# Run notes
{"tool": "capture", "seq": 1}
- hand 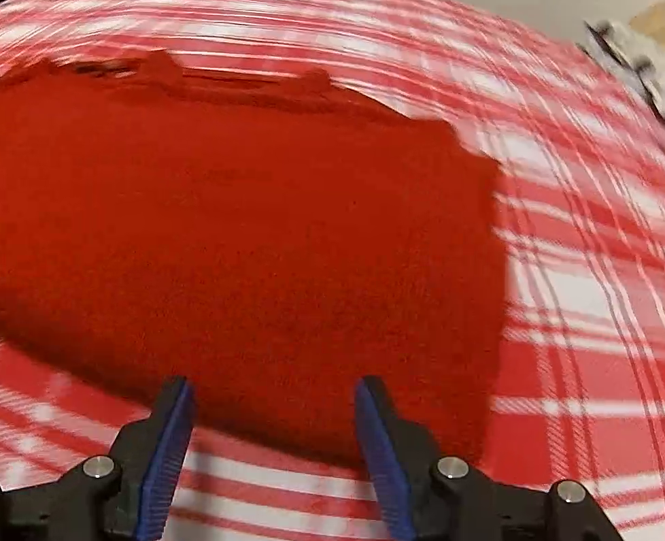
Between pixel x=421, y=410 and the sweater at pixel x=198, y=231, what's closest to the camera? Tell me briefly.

Pixel x=421, y=410 sits closer.

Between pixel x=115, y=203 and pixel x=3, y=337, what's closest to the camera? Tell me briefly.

Pretty sure it's pixel x=3, y=337.

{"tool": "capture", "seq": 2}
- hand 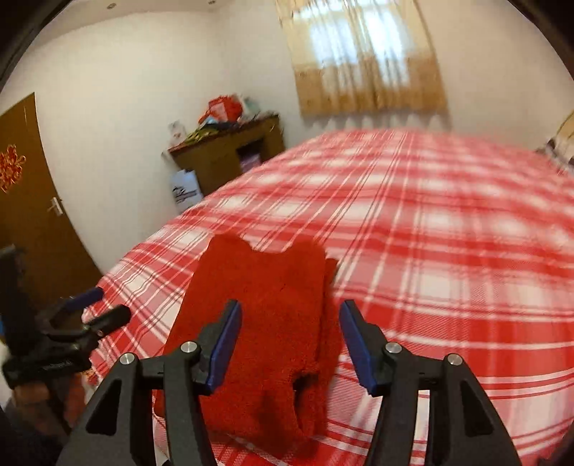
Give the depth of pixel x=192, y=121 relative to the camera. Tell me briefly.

Estimated at 190.7 cm.

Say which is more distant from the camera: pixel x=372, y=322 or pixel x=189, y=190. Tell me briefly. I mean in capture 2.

I'd go with pixel x=189, y=190.

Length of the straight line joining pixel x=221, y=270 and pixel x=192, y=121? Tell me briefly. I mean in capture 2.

Around 232.2 cm, point to point.

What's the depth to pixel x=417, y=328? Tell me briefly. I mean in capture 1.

Maybe 16.4 cm.

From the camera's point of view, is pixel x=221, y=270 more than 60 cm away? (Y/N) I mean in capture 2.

N

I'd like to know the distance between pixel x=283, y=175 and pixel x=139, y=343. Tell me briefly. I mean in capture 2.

Somewhere around 61.2 cm.

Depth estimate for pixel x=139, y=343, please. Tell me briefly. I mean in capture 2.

25.6 cm.

